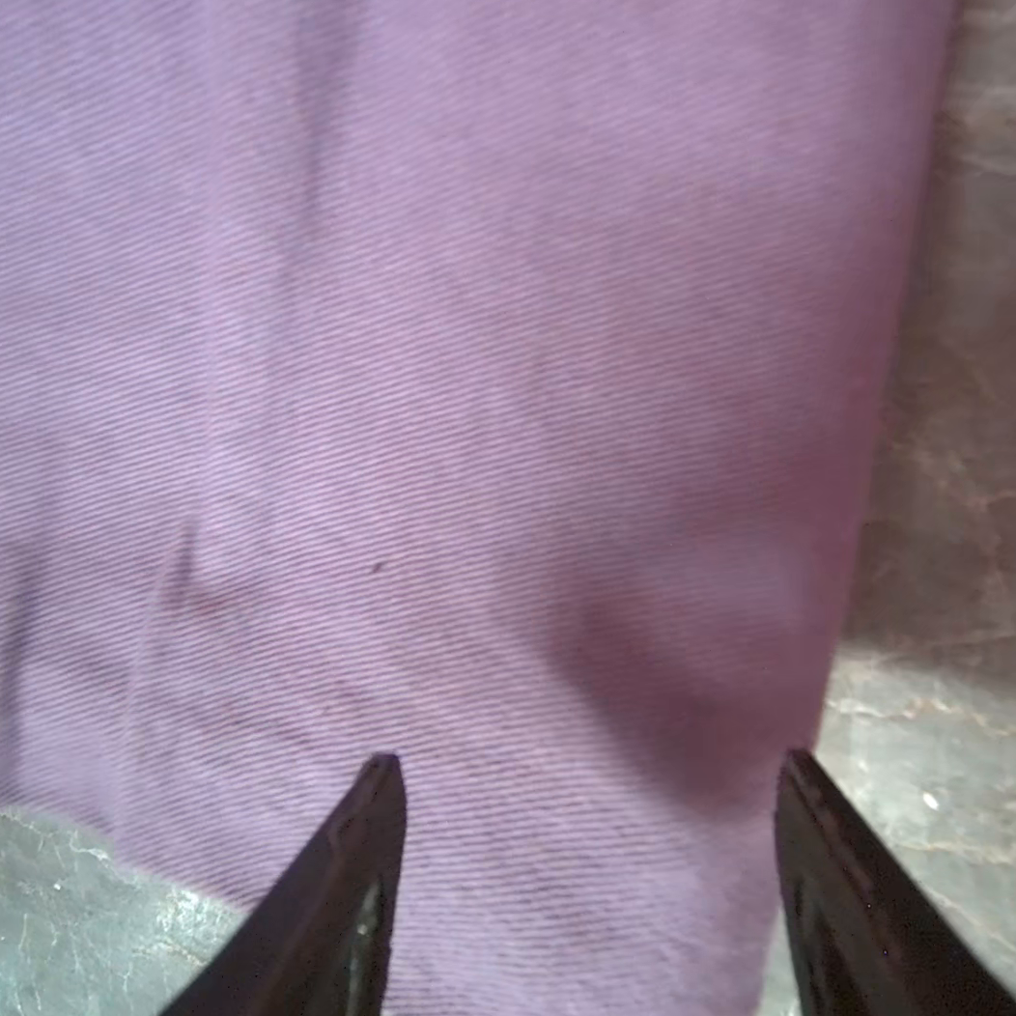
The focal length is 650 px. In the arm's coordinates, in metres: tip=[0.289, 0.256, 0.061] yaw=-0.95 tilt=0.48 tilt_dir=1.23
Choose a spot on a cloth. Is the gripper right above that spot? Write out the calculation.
Cloth: at (287, 255)
Where the gripper would land: (651, 661)
Gap right in the image ≈ -0.064 m
Gap up in the image ≈ 0.079 m
Image right, in the arm's axes = (cos(yaw), sin(yaw)) = (cos(-0.95), sin(-0.95)) = (0.582, -0.813)
Image up, in the arm's axes = (-sin(yaw), cos(yaw)) = (0.813, 0.582)
Move = gap right × image right + gap up × image up = -0.064 × (0.582, -0.813) + 0.079 × (0.813, 0.582) = (0.027, 0.098) m
Target = tip + move = (0.289, 0.256) + (0.027, 0.098) = (0.316, 0.354) m
Distance to move = √(0.027² + 0.098²) = 0.102 m
Lined up (within 0.02 m)? 0.102 ≥ 0.02, so no
